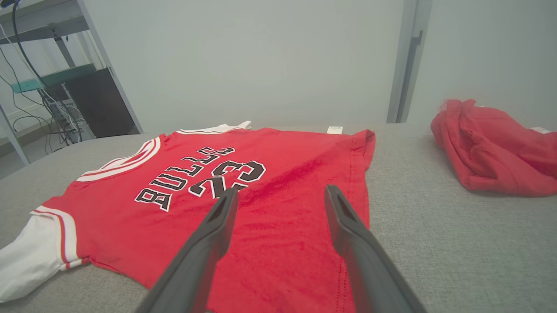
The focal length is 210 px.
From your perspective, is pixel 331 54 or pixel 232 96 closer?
pixel 331 54

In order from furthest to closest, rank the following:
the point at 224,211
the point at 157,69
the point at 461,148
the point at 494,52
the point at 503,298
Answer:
the point at 157,69 > the point at 494,52 > the point at 461,148 > the point at 503,298 > the point at 224,211

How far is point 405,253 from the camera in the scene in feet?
0.600

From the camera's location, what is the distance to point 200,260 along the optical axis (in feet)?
0.222

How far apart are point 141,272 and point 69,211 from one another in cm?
17.4

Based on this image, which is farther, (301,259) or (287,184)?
(287,184)

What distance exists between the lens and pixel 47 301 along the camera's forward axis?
187mm

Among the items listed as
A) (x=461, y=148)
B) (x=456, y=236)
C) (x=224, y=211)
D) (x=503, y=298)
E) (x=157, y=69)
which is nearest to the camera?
(x=224, y=211)

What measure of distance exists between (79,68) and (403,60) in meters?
1.660

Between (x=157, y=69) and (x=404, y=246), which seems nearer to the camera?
(x=404, y=246)

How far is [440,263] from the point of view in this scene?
0.174 metres

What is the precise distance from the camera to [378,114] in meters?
0.689

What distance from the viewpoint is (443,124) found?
0.286 meters

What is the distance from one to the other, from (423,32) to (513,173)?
0.520 meters

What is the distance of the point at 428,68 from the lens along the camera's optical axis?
590 mm

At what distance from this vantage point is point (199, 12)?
613 mm

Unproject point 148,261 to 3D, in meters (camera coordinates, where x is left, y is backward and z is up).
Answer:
(0.125, -0.204, -0.084)

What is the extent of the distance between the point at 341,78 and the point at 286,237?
1.954 ft

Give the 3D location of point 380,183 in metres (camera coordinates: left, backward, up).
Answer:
(-0.121, -0.255, -0.011)

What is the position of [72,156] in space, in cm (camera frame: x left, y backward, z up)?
(43.3, -44.0, 3.7)

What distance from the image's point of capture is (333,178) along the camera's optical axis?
260 mm

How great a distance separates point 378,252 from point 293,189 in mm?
185

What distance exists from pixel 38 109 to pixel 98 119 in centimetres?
83.0
